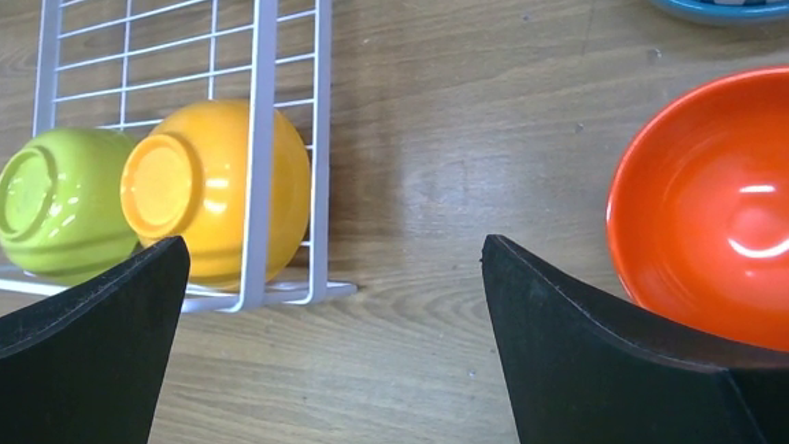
### Once the photo is flipped top to bottom, which side of the frame holds the blue bowl near (689, 10), right or left?
Right.

### Between saying the blue bowl near (689, 10) is on the photo's right and saying it is on the photo's left, which is the mistake, the first or the second?
The second.

